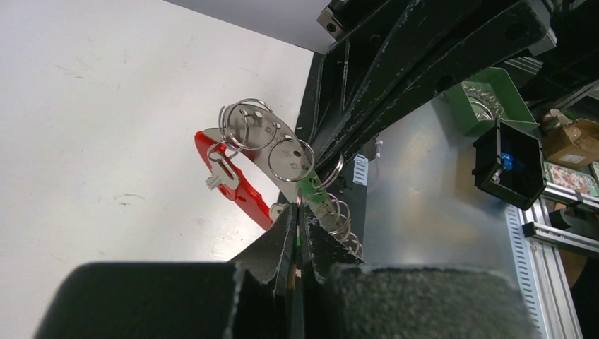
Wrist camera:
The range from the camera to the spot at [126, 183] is 487 mm.
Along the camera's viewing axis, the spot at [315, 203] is 162 mm out.
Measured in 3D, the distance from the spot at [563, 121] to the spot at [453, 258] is 2278 mm.
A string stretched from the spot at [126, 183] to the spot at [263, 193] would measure 221 mm.
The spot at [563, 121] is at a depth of 2152 mm.
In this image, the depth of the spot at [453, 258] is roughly 581 mm.
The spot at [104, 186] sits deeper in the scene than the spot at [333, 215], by 306 mm.
